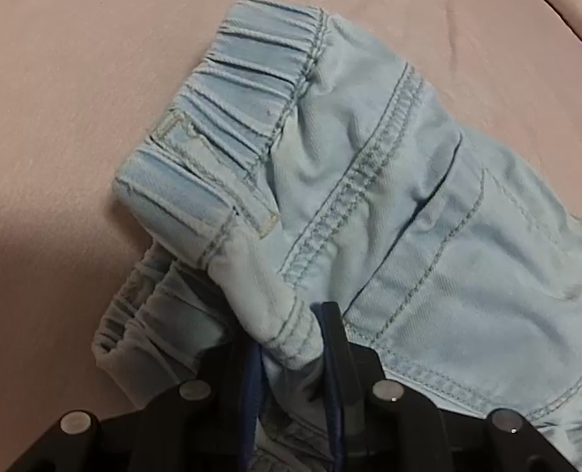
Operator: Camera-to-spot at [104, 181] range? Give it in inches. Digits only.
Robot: 4.3
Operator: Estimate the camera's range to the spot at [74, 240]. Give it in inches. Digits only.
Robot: 4.0
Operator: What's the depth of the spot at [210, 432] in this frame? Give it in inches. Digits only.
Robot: 2.7
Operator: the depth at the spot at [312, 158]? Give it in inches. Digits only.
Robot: 5.0
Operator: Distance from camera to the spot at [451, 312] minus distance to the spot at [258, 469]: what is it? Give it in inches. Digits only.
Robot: 1.6
